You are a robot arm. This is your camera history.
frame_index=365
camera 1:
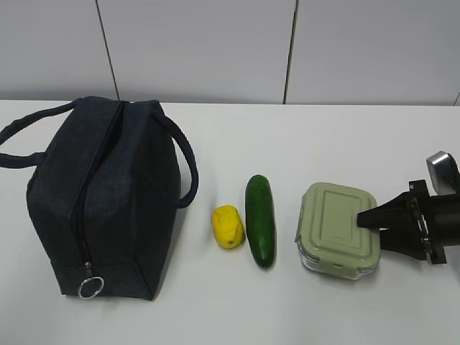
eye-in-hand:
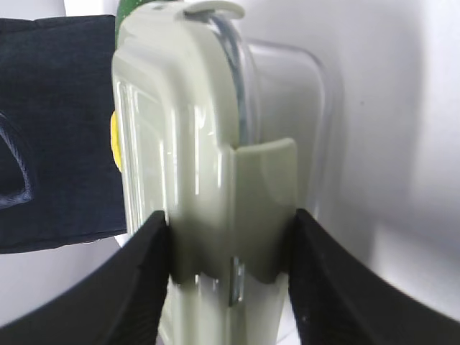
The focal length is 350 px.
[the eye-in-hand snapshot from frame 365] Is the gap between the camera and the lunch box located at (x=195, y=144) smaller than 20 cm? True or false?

True.

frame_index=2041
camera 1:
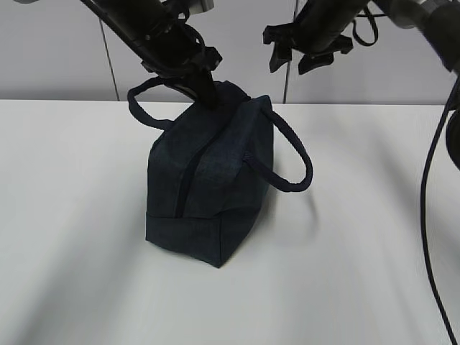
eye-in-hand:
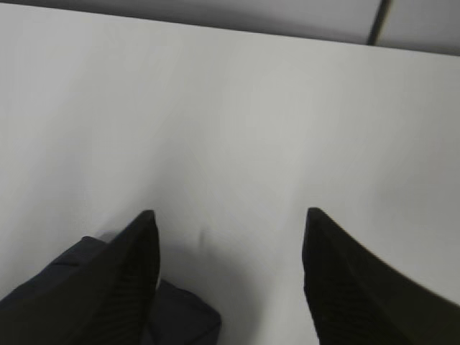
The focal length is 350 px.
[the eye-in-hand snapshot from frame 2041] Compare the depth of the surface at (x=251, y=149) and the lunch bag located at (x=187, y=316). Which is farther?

surface at (x=251, y=149)

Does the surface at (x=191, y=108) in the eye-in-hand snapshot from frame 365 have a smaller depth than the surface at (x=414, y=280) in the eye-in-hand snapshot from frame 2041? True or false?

True.

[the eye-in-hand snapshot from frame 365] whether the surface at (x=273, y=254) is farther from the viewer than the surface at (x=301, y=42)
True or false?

False.

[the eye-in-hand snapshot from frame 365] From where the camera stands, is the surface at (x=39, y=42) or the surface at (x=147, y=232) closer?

surface at (x=147, y=232)

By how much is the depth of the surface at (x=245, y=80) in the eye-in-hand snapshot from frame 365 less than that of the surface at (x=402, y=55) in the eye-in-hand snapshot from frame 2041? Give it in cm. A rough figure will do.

18

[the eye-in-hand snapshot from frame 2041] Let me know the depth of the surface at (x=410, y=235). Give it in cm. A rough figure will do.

26

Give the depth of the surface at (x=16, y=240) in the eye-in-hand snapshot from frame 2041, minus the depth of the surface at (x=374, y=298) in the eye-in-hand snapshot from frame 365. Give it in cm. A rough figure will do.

26

